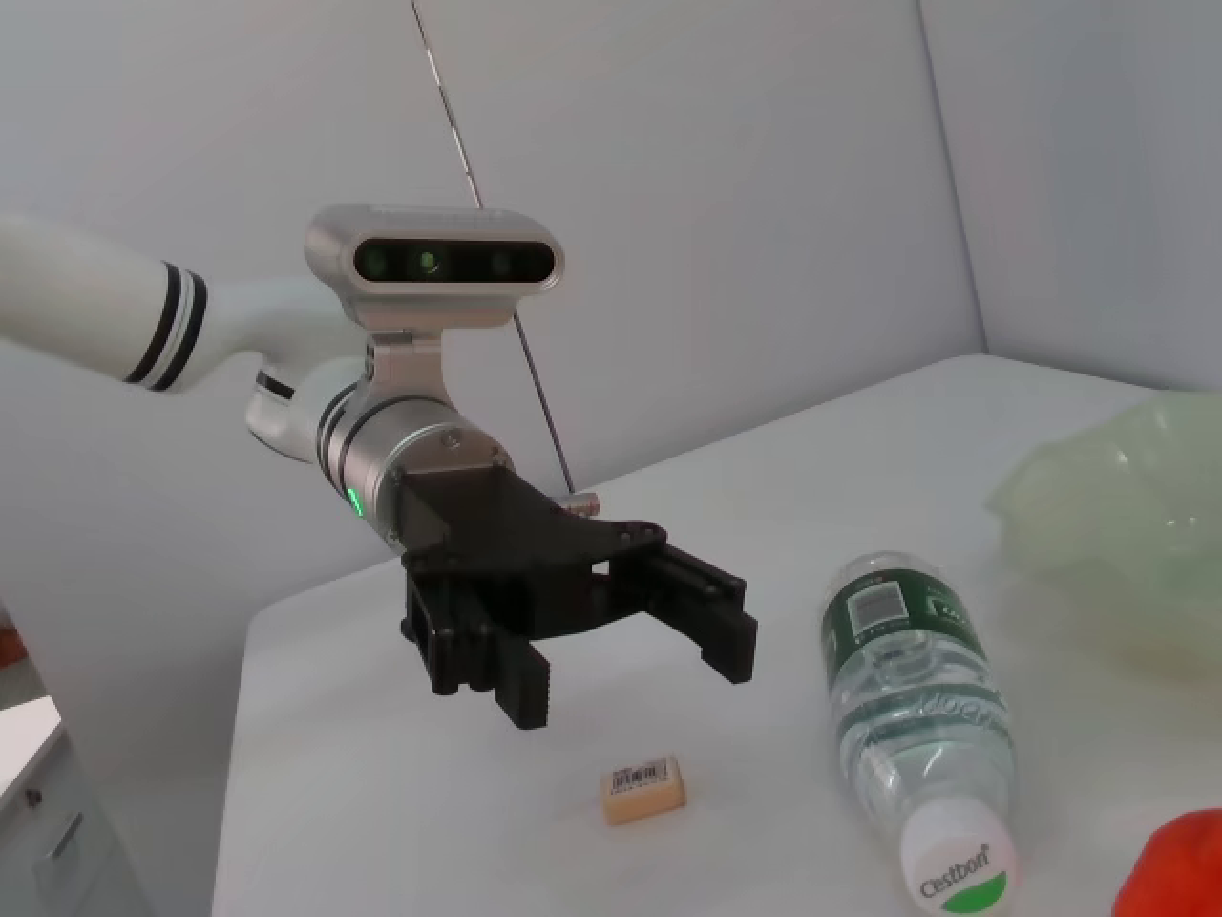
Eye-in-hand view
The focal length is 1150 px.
<question>Counting objects from the left edge of the photo, would the eraser be counted before the bottle at 915,698?
[A] no
[B] yes</question>
<answer>[B] yes</answer>
<question>A cursor meant for the bottle at 915,698 was placed on the eraser by mistake. Which direction, as seen in this photo, corrects it: right or left?
[A] right
[B] left</question>
<answer>[A] right</answer>
